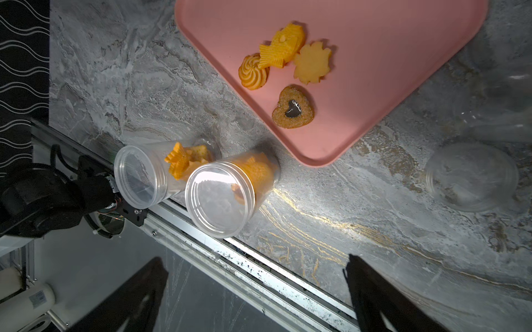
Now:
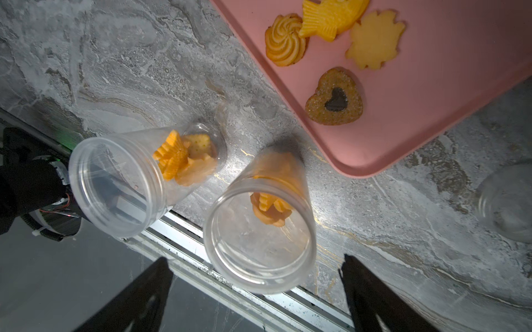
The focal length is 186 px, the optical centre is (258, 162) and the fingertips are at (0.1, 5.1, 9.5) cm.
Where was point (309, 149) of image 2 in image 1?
[281, 149]
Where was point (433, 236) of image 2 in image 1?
[396, 215]
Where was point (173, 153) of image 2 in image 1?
[178, 158]
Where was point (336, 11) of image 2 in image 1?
[280, 48]
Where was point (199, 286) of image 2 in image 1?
[209, 273]
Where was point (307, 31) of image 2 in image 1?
[263, 64]
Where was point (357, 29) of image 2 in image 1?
[298, 57]
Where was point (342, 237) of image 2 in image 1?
[318, 222]
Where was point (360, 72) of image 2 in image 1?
[307, 86]
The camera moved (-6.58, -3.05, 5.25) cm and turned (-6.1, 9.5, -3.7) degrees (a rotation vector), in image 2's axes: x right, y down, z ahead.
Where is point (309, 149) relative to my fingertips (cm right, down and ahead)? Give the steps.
Match in image 1: (281, 149)
Lens distortion: small
With the camera's turn undone = (281, 149) rotated by (6.1, -9.5, 3.7) degrees = (252, 130)
Disparity in x = 252 - 309 = -57 px
Pixels from centre = 252 - 258 = -6 px
Depth = (focal length * move right - pixels from centre * move ahead) / disparity = (186 * (-6.58) - (-6) * 5.25) / (-57) = (-1223.88 - (-31.5)) / (-57) = -1192.38 / (-57) = 20.9 cm
Right of the camera = (x - centre x) * depth / focal length = (309 - 258) * 20.9 / 186 = 5.7 cm
Down from the camera = (y - centre y) * depth / focal length = (149 - 162) * 20.9 / 186 = -1.5 cm
Offset = (right, down, depth) - fingertips = (5.7, -1.5, 20.9) - (0.1, 5.1, 9.5) = (5.6, -6.6, 11.4) cm
Between the fingers? no
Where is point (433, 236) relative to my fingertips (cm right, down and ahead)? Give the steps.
Match in image 1: (396, 215)
Lens distortion: small
With the camera's turn undone = (396, 215) rotated by (6.1, -9.5, 3.7) degrees = (348, 197)
Disparity in x = 348 - 433 = -85 px
Pixels from centre = 348 - 258 = 90 px
Depth = (focal length * move right - pixels from centre * move ahead) / disparity = (186 * (-6.58) - 90 * 5.25) / (-85) = (-1223.88 - 472.5) / (-85) = -1696.38 / (-85) = 20.0 cm
Right of the camera: about 19.0 cm
Down from the camera: about 7.4 cm
Offset = (right, down, depth) - fingertips = (19.0, 7.4, 20.0) - (0.1, 5.1, 9.5) = (18.9, 2.3, 10.5) cm
Between the fingers? no
